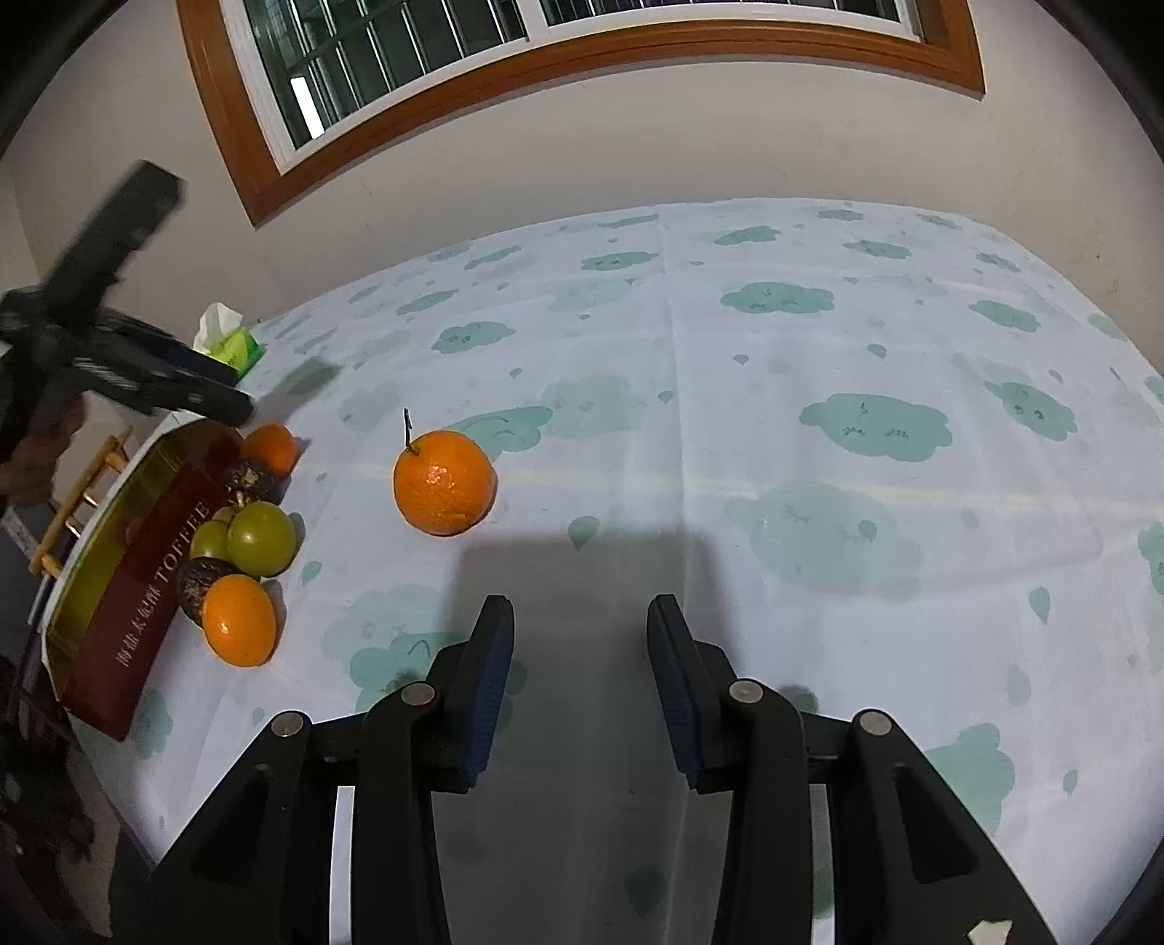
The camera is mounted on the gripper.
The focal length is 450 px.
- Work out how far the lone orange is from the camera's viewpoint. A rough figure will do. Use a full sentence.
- Measured from the camera, the lone orange is 15 cm away.
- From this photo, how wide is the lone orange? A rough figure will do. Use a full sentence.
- The lone orange is approximately 4 cm in width.
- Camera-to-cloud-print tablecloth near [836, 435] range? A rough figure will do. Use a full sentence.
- The cloud-print tablecloth lies at roughly 16 cm from the camera.
